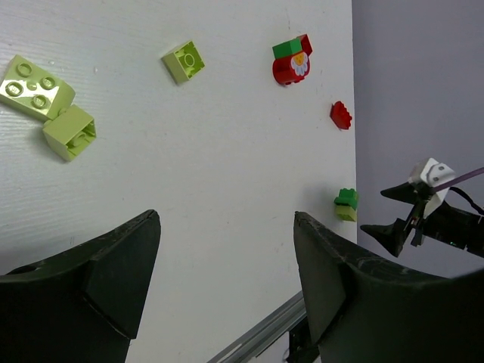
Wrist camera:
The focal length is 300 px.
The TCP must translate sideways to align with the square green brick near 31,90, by 14.4 centimeters to the left.
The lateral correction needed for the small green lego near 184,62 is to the left.
